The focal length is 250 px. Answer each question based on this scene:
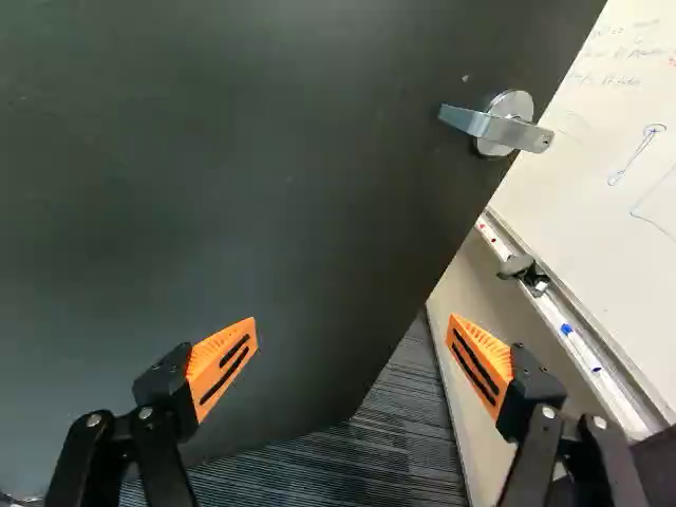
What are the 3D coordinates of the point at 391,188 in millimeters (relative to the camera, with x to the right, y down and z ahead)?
(61, -103, 347)

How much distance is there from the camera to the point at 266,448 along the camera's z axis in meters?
0.826

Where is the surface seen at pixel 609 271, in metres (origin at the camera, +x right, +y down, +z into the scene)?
(0.595, 0.019, 0.557)

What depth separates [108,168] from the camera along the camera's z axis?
8.82 inches

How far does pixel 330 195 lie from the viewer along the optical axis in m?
0.322

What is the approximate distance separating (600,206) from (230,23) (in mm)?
830

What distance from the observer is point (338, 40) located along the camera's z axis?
22.6 cm

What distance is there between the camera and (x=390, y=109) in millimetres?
281

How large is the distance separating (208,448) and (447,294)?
3.654 feet

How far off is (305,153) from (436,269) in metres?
0.343

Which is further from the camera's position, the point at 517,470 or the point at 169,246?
the point at 169,246

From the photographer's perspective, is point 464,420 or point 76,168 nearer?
point 76,168

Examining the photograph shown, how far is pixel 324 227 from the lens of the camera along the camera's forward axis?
0.349 meters

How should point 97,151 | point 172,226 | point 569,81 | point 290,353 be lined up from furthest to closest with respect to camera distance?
point 569,81, point 290,353, point 172,226, point 97,151

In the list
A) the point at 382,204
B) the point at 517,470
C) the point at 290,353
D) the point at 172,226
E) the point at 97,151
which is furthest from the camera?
the point at 290,353

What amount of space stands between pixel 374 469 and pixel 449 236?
2.805ft

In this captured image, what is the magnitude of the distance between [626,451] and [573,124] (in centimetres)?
99.5

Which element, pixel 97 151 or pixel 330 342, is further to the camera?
pixel 330 342

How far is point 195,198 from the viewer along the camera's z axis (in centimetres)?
26.7

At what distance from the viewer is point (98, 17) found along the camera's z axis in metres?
0.165

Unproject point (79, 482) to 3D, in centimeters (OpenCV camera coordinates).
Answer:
(-8.6, 7.1, 7.7)

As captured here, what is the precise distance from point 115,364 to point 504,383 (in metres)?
0.493

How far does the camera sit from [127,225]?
0.259m
